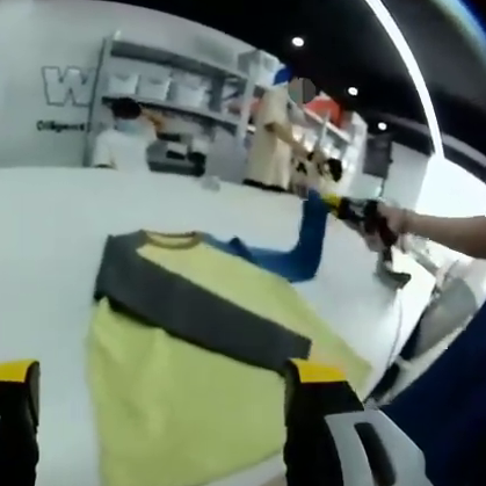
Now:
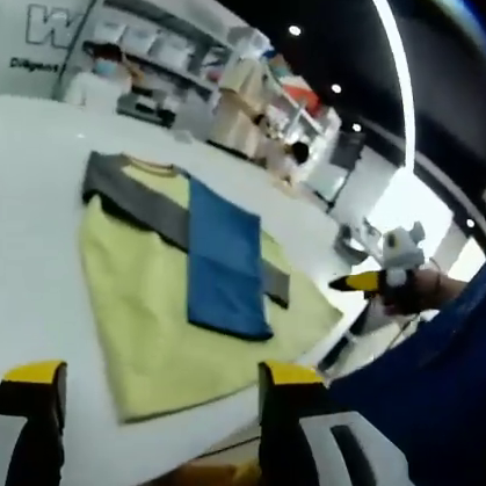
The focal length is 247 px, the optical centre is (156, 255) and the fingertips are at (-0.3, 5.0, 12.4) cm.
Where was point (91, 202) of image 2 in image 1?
[100, 302]
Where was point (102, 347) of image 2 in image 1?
[97, 440]
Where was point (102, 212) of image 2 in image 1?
[110, 313]
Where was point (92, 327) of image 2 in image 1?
[90, 425]
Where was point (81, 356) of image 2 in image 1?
[78, 444]
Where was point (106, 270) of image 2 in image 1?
[106, 376]
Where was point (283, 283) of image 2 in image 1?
[300, 353]
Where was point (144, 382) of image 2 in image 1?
[128, 469]
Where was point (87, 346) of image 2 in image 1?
[85, 438]
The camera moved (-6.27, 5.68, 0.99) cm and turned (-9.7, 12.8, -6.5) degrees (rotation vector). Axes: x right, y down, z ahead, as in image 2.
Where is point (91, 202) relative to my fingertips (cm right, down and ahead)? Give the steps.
Same point in image 1: (100, 302)
Lens distortion: small
Without the rotation = (100, 302) rotated by (9.7, -12.8, 6.5) degrees = (36, 251)
Parallax in x = 36 - 91 = -55 px
Pixels from centre = 36 - 156 = -120 px
Depth = (focal length * move right - pixels from centre * move ahead) / parallax = (247 * (-6.27) - (-120) * 0.99) / (-55) = (-1548.69 - (-118.8)) / (-55) = -1429.89 / (-55) = 26.0 cm
Right of the camera ~ -7.2 cm
Down from the camera ~ -5.8 cm
Offset = (right, down, depth) - fingertips = (-7.2, -5.8, 26.0) - (-0.3, 5.0, 12.4) = (-6.9, -10.8, 13.6) cm
Would the fingertips close on that exact spot? no
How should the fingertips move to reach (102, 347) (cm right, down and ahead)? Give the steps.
Same point in image 1: (97, 440)
Lens distortion: too large to triangulate
Depth by eye ~ 14.9 cm
Right of the camera ~ -3.5 cm
Down from the camera ~ 5.9 cm
Offset = (right, down, depth) - fingertips = (-3.5, 5.9, 14.9) - (-0.3, 5.0, 12.4) = (-3.2, 0.9, 2.5) cm
Would the fingertips close on that exact spot? no
